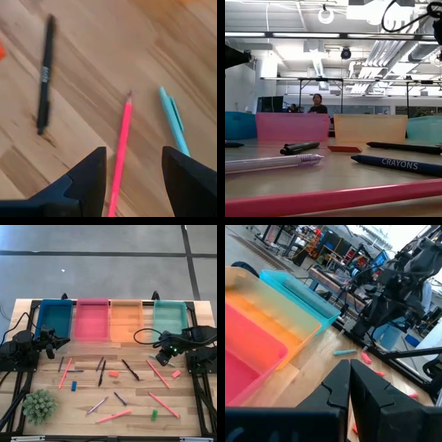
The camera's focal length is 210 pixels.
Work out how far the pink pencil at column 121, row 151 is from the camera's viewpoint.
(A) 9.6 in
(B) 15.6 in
A
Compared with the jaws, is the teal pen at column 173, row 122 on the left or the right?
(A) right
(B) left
A
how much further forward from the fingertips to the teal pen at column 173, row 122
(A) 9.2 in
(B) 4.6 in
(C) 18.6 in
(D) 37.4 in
B
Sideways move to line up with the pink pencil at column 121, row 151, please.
0.2 in left.
